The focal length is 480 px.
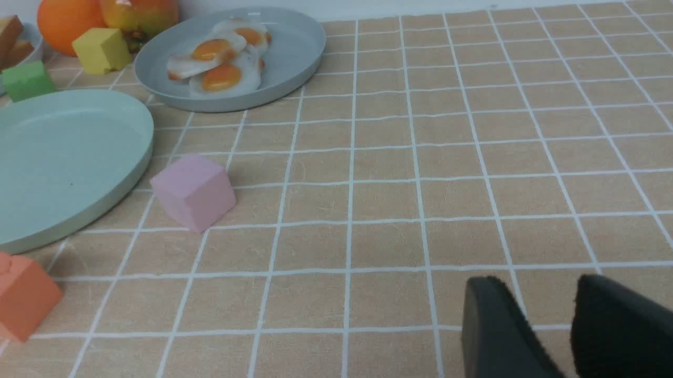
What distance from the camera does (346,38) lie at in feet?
1.674

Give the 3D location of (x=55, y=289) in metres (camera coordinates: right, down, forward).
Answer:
(-0.172, 0.054, 0.283)

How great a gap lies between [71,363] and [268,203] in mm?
147

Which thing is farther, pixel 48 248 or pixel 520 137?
pixel 520 137

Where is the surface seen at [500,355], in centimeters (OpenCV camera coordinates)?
(2.7, 2.7, 8.3)

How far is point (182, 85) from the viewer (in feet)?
1.480

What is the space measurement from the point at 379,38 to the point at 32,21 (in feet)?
1.372

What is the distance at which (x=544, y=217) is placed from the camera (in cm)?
30.4

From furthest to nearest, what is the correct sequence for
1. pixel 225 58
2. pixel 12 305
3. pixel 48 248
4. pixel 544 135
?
pixel 225 58
pixel 544 135
pixel 48 248
pixel 12 305

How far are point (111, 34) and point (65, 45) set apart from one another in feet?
0.237

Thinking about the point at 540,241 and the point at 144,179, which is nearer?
the point at 540,241

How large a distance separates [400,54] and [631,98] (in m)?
0.205

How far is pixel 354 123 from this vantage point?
396 mm

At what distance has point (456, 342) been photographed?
0.247 m

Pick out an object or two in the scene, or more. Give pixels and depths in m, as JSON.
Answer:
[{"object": "empty plate", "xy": [63, 153], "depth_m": 0.392}]

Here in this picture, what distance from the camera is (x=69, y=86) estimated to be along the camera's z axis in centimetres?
48.0

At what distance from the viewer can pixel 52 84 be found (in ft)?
1.466

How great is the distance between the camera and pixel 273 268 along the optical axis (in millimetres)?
292
